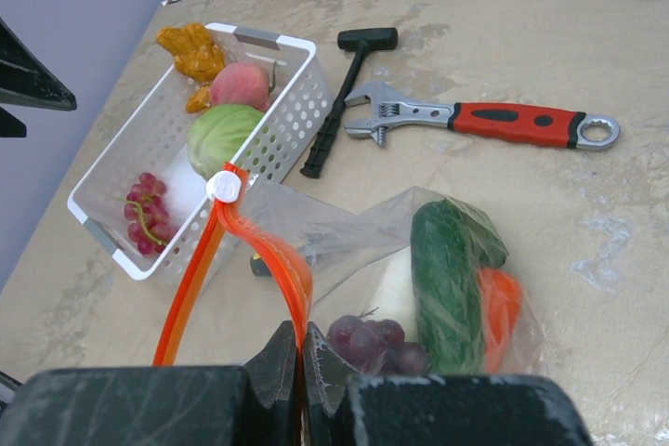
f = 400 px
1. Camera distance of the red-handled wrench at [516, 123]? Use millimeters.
354 millimeters.
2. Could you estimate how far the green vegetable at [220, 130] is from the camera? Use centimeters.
41.0 centimeters.
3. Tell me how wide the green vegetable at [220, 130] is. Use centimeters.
8.3 centimeters.
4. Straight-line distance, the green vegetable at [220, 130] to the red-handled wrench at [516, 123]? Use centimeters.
27.8 centimeters.
